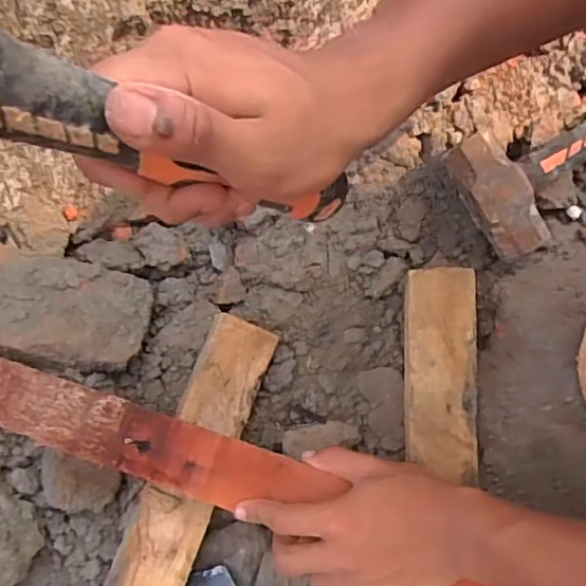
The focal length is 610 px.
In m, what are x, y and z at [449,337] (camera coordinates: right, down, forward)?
(0.129, 0.037, 0.498)

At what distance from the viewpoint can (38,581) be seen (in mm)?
499

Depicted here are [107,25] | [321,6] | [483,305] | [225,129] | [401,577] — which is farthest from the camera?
[483,305]

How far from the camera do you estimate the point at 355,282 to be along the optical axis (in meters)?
0.559

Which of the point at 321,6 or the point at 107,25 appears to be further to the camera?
the point at 321,6

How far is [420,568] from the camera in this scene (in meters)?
0.386

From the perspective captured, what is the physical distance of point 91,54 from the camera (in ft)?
1.466

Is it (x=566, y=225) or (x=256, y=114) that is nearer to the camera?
(x=256, y=114)

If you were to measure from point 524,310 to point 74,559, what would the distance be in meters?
0.438

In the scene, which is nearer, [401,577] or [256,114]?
[256,114]

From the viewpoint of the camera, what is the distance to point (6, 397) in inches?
18.79

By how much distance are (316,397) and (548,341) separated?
207mm

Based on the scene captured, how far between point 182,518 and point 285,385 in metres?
0.143

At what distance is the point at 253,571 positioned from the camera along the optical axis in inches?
19.66

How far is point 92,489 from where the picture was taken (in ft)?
1.659

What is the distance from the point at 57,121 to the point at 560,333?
45.5 centimetres

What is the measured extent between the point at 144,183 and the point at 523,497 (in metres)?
0.408

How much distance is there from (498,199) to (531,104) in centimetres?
11.8

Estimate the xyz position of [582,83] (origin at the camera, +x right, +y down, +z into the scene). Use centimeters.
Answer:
(27.0, -19.5, 57.5)

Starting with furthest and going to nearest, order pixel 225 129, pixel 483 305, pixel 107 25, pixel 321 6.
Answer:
pixel 483 305
pixel 321 6
pixel 107 25
pixel 225 129

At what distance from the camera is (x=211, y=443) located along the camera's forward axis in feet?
1.487

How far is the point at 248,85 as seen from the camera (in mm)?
223

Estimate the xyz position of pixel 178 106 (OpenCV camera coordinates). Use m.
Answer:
(-0.037, -0.060, 0.203)
